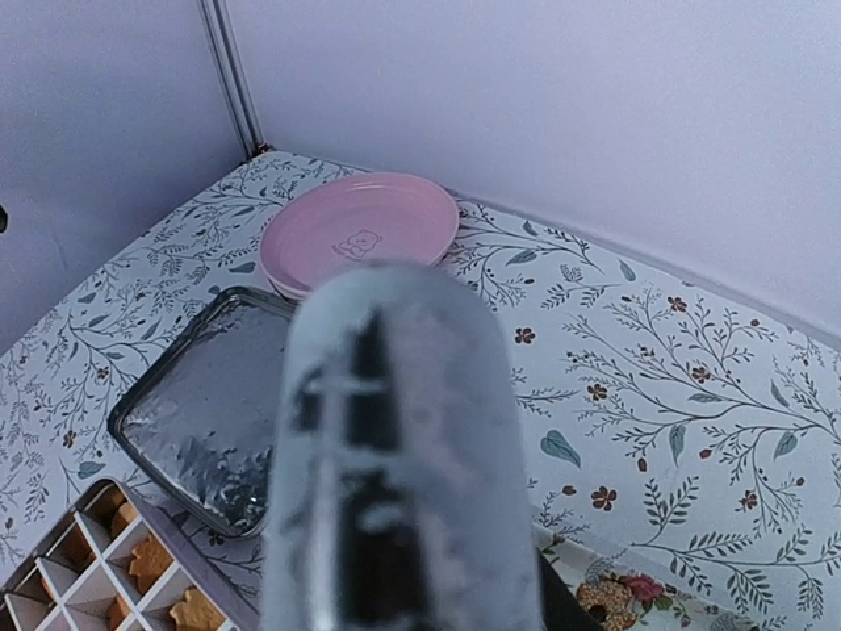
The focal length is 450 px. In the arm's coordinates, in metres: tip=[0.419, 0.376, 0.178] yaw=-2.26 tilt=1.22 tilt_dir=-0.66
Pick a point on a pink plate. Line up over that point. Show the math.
Pink plate: pixel (355, 220)
Going straight down, the gripper lands at: (455, 614)
Error right in the image ≈ -0.081 m
Error up in the image ≈ 0.371 m
Image right, in the arm's axes = (cos(yaw), sin(yaw)) = (cos(-2.26), sin(-2.26)) = (-0.636, -0.772)
Image up, in the arm's axes = (-sin(yaw), cos(yaw)) = (0.772, -0.636)
Move = error right * image right + error up * image up = -0.081 * (-0.636, -0.772) + 0.371 * (0.772, -0.636) = (0.338, -0.173) m
New position = tip + move = (0.419, 0.376) + (0.338, -0.173) = (0.757, 0.203) m
Length of the move = sqrt(0.338^2 + (-0.173)^2) = 0.380 m
Lined up before the move (within 0.02 m)? 0.380 >= 0.02, so no
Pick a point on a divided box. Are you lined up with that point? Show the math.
Divided box: pixel (114, 565)
Going straight down, the gripper lands at: (455, 614)
Error right in the image ≈ -0.199 m
Error up in the image ≈ 0.004 m
Image right, in the arm's axes = (cos(yaw), sin(yaw)) = (cos(-2.26), sin(-2.26)) = (-0.636, -0.772)
Image up, in the arm's axes = (-sin(yaw), cos(yaw)) = (0.772, -0.636)
Move = error right * image right + error up * image up = -0.199 * (-0.636, -0.772) + 0.004 * (0.772, -0.636) = (0.130, 0.151) m
New position = tip + move = (0.419, 0.376) + (0.130, 0.151) = (0.549, 0.527) m
Length of the move = sqrt(0.130^2 + 0.151^2) = 0.199 m
Lined up (within 0.02 m)? 0.199 >= 0.02, so no
